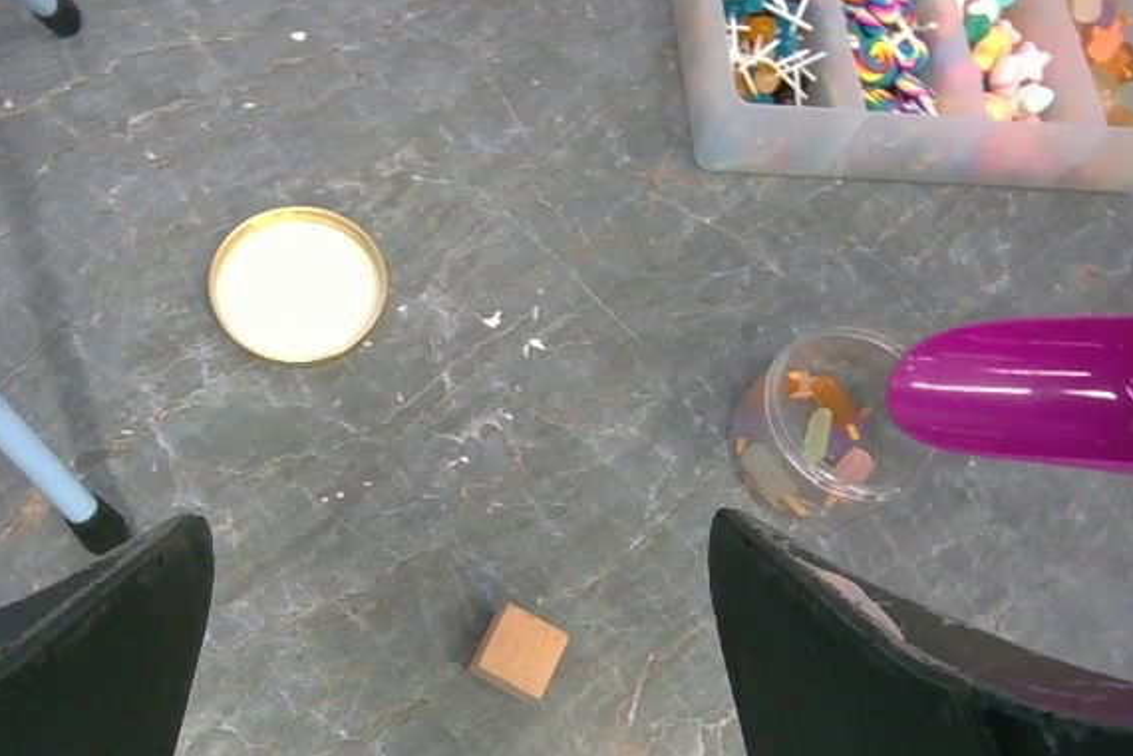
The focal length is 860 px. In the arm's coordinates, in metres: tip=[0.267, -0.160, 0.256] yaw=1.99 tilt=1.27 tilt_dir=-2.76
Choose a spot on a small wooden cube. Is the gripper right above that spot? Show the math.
Small wooden cube: at (521, 647)
Going straight down, the gripper lands at: (402, 680)
Gap right in the image ≈ 0.047 m
Gap up in the image ≈ 0.011 m
Image right, in the arm's axes = (cos(yaw), sin(yaw)) = (cos(1.99), sin(1.99)) = (-0.407, 0.913)
Image up, in the arm's axes = (-sin(yaw), cos(yaw)) = (-0.913, -0.407)
Move = gap right × image right + gap up × image up = 0.047 × (-0.407, 0.913) + 0.011 × (-0.913, -0.407) = (-0.029, 0.038) m
Target = tip + move = (0.267, -0.160) + (-0.029, 0.038) = (0.238, -0.122) m
Length of the move = √((-0.029)² + 0.038²) = 0.048 m
Lined up (within 0.02 m)? 0.048 ≥ 0.02, so no
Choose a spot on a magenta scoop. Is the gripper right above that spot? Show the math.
Magenta scoop: at (1126, 394)
Going straight down, the gripper lands at: (402, 680)
Gap right in the image ≈ 0.269 m
Gap up in the image ≈ 0.092 m
Image right, in the arm's axes = (cos(yaw), sin(yaw)) = (cos(1.99), sin(1.99)) = (-0.407, 0.913)
Image up, in the arm's axes = (-sin(yaw), cos(yaw)) = (-0.913, -0.407)
Move = gap right × image right + gap up × image up = 0.269 × (-0.407, 0.913) + 0.092 × (-0.913, -0.407) = (-0.193, 0.208) m
Target = tip + move = (0.267, -0.160) + (-0.193, 0.208) = (0.074, 0.048) m
Length of the move = √((-0.193)² + 0.208²) = 0.284 m
Lined up (within 0.02 m)? 0.284 ≥ 0.02, so no
